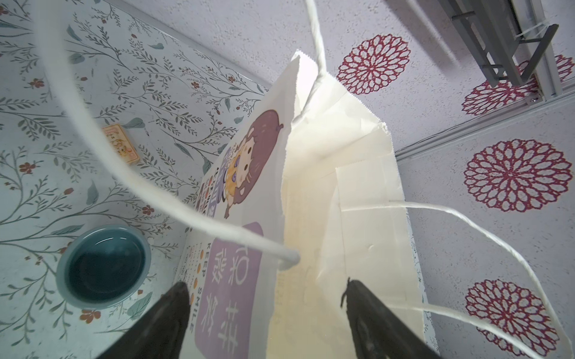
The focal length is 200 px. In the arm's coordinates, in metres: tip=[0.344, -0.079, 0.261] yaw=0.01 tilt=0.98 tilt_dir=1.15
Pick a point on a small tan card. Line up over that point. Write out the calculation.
Small tan card: pixel (116, 137)
Spot straight below the gripper: (176, 275)
Gap right in the picture ≈ -0.109 m
Gap up in the picture ≈ 0.175 m
Picture right, in the arm's axes = (cos(yaw), sin(yaw)) = (cos(0.01), sin(0.01)) = (1.000, 0.010)
Picture up, in the arm's axes = (-sin(yaw), cos(yaw)) = (-0.010, 1.000)
Move = gap right × picture right + gap up × picture up = -0.109 × (1.000, 0.010) + 0.175 × (-0.010, 1.000) = (-0.111, 0.174) m
New position = tip + move = (0.344, -0.079) + (-0.111, 0.174) = (0.233, 0.095) m
Length of the move = √((-0.111)² + 0.174²) = 0.206 m
Already lined up (within 0.02 m)? 0.206 ≥ 0.02, so no
